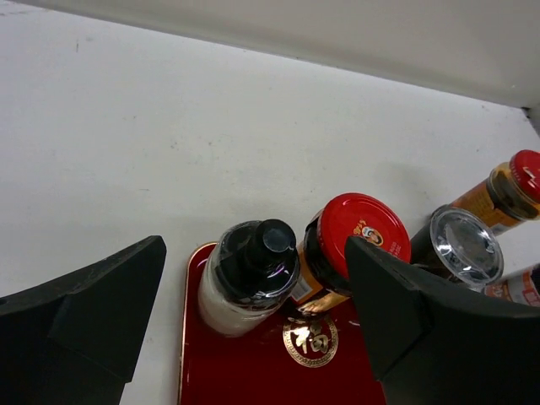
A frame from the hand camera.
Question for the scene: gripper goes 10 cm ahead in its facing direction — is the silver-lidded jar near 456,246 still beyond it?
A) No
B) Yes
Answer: A
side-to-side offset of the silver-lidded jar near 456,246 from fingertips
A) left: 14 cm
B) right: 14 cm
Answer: B
